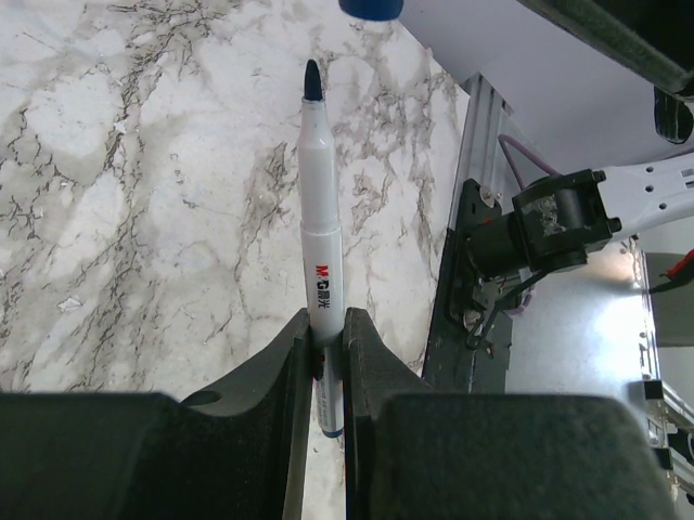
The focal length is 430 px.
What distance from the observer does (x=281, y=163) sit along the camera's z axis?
357 mm

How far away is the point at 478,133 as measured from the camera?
59.5 centimetres

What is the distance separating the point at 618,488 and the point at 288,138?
1.214 ft

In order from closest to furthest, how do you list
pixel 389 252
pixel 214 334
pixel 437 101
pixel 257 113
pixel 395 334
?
pixel 214 334 → pixel 257 113 → pixel 395 334 → pixel 389 252 → pixel 437 101

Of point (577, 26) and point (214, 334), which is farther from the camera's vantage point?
point (214, 334)

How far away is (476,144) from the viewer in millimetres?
581

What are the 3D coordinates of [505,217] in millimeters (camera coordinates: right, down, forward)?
(163, -51, 447)

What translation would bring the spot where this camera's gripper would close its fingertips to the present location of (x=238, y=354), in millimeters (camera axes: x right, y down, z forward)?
(-69, 42, 138)

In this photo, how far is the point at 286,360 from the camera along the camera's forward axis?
0.096m

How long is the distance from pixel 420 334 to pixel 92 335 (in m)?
0.272

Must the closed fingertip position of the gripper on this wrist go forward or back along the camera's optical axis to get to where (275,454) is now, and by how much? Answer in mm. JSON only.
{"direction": "back", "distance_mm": 78}

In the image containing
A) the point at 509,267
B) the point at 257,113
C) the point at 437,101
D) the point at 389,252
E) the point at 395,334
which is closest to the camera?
the point at 257,113

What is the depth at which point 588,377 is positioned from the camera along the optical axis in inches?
23.40

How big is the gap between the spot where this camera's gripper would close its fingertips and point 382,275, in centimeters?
25.0

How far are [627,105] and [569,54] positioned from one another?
4.87 inches

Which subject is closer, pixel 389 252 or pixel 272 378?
pixel 272 378

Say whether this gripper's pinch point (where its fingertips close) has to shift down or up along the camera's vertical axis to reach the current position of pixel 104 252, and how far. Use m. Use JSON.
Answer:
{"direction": "up", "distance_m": 0.026}

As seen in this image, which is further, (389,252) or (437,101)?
(437,101)

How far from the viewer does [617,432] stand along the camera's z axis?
3.3cm

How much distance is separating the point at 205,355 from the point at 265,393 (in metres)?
0.216

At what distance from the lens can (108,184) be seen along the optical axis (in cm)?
26.5

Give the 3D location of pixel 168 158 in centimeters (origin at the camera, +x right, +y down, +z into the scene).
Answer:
(-12.7, -7.5, 29.5)

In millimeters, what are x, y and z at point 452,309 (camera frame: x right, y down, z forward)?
(104, 45, 435)

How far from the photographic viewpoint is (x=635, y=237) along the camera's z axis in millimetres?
924

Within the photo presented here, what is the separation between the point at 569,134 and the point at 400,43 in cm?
32.6

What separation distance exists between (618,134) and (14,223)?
754 mm

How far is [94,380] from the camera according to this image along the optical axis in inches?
9.13
